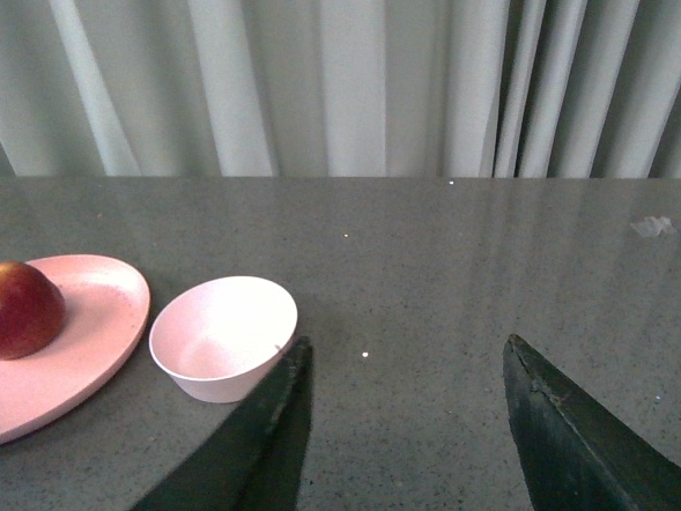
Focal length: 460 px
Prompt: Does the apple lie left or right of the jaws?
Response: left

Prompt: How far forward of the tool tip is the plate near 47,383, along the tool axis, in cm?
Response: 19.5 centimetres

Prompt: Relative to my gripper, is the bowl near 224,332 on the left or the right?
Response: left

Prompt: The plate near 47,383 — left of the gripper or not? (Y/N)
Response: Y

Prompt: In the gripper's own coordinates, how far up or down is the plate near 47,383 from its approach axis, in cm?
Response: 22.1 centimetres down

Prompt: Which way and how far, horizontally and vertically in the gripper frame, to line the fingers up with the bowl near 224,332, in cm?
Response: 14.5 centimetres left, 21.7 centimetres down

